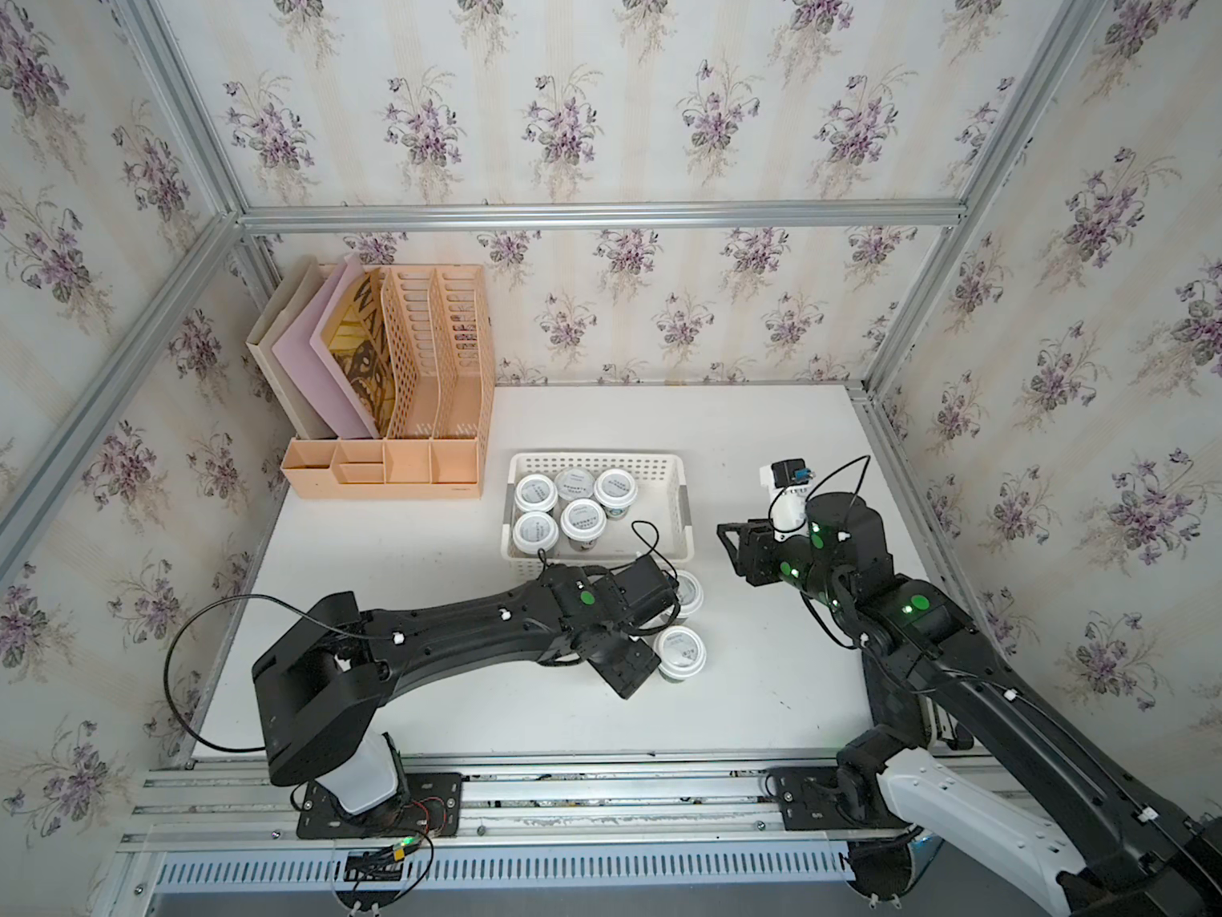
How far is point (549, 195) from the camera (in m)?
0.975
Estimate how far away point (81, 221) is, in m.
0.682
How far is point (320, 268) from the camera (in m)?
1.037
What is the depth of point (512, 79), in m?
0.847
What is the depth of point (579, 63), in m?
0.833
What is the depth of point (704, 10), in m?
0.788
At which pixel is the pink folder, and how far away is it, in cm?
(300, 346), 88.5 cm
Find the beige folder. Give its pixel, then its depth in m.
(302, 283), 0.955 m
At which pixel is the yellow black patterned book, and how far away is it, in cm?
(356, 339), 99.5 cm
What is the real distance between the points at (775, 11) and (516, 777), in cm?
108.0
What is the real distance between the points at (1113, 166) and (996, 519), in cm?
51.8
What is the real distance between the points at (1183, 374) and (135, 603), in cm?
130.4
